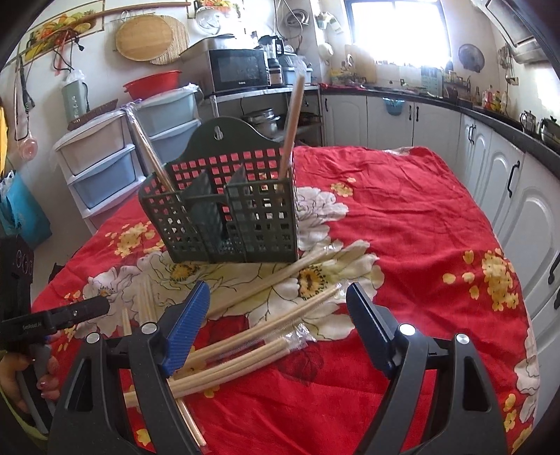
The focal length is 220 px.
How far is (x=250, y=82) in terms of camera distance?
1019 millimetres

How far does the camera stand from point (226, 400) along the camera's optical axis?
12.8 centimetres

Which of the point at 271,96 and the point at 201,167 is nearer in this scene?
the point at 201,167

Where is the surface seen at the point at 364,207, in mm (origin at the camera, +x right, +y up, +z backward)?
(129, 34, -302)

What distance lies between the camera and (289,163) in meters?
0.174

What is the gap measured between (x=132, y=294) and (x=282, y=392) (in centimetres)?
22.1

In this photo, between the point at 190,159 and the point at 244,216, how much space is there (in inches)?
4.64

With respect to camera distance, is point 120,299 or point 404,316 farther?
point 120,299

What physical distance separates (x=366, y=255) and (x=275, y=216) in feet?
0.366

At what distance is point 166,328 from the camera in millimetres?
75

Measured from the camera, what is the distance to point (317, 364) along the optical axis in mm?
148

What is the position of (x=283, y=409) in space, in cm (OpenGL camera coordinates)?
(0.4, -13.4, -12.0)

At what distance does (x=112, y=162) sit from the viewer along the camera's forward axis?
2.131 ft

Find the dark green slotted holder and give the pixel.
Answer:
(228, 210)

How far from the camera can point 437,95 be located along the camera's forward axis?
1297 mm

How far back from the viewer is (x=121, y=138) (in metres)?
0.679

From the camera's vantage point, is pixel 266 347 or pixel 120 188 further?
pixel 120 188

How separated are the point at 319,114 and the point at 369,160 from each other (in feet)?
5.237
